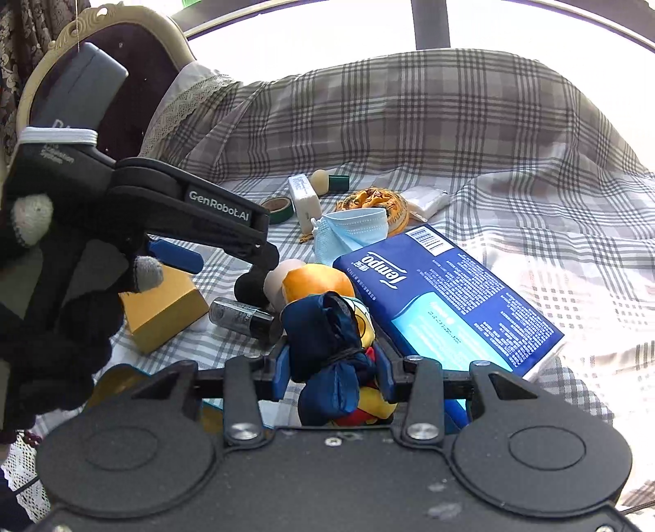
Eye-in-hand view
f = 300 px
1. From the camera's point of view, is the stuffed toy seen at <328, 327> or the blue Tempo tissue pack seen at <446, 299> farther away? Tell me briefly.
The blue Tempo tissue pack, I'd say.
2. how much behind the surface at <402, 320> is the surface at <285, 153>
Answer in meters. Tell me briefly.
The surface at <285, 153> sits 0.343 m further back.
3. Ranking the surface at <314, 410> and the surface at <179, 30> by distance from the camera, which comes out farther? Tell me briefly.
The surface at <179, 30> is deeper.
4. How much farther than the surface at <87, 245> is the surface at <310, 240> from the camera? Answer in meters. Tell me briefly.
Approximately 0.269 m.
